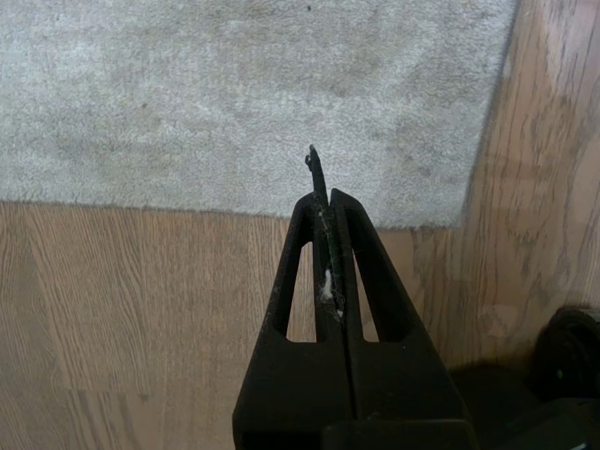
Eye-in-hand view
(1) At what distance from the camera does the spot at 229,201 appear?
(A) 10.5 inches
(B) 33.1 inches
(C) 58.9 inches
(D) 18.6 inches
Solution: (D)
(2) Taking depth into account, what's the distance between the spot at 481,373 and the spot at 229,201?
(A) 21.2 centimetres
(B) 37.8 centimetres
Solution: (B)
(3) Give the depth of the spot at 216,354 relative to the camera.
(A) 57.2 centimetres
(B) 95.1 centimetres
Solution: (A)
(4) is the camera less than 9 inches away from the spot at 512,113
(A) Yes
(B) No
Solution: (B)
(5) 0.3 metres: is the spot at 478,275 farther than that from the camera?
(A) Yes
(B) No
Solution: (A)
